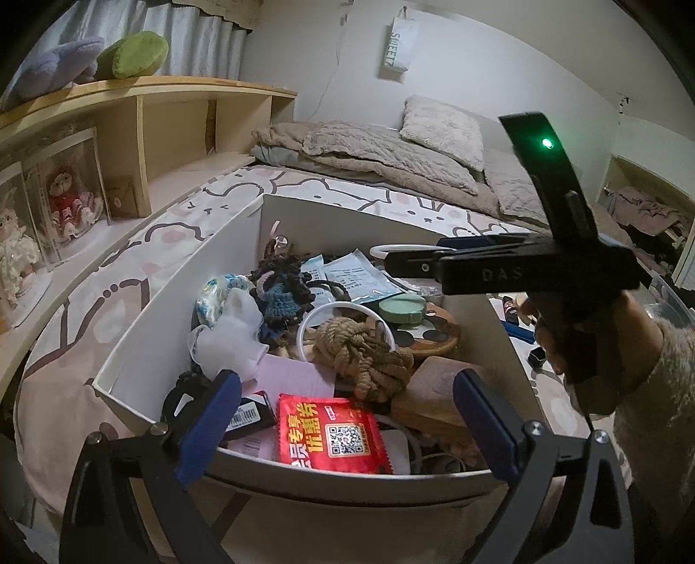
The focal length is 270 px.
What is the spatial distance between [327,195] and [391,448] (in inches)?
26.67

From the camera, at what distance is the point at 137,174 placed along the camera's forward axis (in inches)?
13.53

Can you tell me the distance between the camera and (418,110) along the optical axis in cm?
92.1

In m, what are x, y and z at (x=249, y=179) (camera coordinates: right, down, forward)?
(-0.274, -0.341, 0.687)

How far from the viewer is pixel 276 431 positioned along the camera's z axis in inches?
5.95

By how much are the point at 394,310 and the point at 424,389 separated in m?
0.098

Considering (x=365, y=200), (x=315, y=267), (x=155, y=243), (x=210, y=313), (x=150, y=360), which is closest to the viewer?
(x=150, y=360)

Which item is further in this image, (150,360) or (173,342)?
(173,342)

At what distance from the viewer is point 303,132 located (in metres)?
0.854

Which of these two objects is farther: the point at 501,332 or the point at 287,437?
the point at 501,332

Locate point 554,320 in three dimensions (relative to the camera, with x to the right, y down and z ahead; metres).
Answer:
(0.117, 0.013, 0.115)

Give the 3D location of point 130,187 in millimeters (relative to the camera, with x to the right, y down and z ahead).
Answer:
(-410, -211, 355)

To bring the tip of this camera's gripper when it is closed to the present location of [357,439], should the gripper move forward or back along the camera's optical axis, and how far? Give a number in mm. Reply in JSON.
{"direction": "forward", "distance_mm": 19}

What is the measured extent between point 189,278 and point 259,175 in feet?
2.184

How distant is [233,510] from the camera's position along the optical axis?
0.461 ft

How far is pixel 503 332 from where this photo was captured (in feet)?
0.643

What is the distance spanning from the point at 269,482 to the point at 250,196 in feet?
2.092

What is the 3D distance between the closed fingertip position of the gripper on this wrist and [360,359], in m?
0.049

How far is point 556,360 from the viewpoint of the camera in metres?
0.137

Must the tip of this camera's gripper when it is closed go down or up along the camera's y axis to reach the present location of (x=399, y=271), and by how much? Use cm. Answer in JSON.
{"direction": "up", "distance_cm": 5.3}

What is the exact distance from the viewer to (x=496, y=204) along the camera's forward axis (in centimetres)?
88.8

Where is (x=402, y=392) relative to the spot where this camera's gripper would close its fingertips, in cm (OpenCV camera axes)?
(4.1, 3.1, 4.4)

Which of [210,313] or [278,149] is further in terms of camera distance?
[278,149]

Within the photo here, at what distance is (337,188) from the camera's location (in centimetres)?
76.2

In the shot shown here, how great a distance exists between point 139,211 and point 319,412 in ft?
1.680

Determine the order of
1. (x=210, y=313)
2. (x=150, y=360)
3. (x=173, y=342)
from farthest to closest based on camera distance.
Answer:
(x=210, y=313) > (x=173, y=342) > (x=150, y=360)

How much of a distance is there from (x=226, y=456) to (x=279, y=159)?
3.123ft
